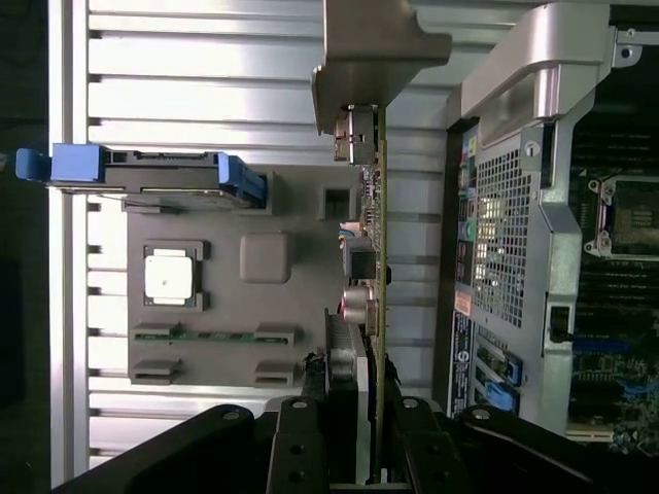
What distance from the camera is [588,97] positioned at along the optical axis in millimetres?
222

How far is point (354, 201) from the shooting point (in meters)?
0.337

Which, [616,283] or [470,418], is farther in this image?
[616,283]

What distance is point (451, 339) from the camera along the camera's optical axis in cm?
37.0

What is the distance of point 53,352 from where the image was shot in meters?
0.389

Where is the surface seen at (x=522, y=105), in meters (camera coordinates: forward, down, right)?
(0.250, -0.091, 0.120)

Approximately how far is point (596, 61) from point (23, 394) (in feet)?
5.329

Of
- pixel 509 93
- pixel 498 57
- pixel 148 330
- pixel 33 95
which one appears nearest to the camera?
pixel 498 57

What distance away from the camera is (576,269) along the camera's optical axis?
212mm

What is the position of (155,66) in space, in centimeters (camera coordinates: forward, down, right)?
(37.5, -17.3, -16.1)

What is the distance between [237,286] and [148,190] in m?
0.167

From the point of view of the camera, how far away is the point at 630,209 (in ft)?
1.175

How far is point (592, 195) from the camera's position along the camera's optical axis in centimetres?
35.9

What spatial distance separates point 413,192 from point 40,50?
4.511 ft

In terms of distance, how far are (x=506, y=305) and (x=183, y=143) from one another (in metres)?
0.308

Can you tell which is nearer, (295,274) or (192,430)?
(192,430)

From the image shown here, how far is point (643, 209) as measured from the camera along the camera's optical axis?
14.10 inches

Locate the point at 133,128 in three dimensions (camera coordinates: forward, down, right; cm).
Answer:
(37.8, -11.6, -18.4)

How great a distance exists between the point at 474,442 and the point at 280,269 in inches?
6.14

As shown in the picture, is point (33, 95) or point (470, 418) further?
point (33, 95)

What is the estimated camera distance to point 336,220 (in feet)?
1.231

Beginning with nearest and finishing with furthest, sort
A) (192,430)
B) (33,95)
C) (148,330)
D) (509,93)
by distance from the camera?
(192,430) < (509,93) < (148,330) < (33,95)

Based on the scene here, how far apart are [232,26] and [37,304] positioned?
126.2cm
